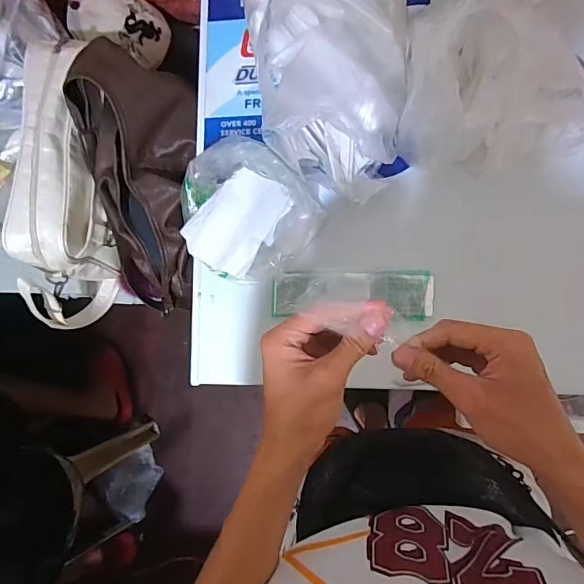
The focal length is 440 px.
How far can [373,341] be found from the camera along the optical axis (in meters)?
0.341

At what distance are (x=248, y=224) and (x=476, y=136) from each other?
0.289 m

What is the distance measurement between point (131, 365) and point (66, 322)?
801 mm

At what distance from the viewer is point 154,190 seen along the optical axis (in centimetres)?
62.1

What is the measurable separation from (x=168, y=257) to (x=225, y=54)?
0.968 ft

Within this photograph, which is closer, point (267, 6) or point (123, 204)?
point (267, 6)

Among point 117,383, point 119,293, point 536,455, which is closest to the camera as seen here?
point 536,455

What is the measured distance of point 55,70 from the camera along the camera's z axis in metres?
0.586

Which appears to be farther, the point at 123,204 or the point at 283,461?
the point at 123,204

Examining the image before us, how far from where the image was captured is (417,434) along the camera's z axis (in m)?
0.460

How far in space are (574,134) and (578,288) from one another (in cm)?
18.5

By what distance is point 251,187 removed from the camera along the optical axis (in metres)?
0.550

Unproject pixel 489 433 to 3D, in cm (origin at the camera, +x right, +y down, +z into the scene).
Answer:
(13.8, 9.9, 31.1)

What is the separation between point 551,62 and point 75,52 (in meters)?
0.583

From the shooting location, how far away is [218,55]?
24.27 inches

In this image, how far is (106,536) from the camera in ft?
4.322

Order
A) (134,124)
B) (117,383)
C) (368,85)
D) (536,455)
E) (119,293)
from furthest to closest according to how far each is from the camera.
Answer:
(117,383)
(119,293)
(134,124)
(368,85)
(536,455)

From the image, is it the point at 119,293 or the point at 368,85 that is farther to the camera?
the point at 119,293

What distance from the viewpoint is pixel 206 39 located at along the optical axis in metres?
0.624

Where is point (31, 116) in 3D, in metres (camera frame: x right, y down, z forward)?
(-0.343, -0.231, 0.586)

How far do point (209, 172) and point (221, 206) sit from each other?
0.054 meters

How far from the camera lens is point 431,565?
30.5 cm

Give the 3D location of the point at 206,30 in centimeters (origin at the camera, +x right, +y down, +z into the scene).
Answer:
(-11.9, -36.6, 62.2)
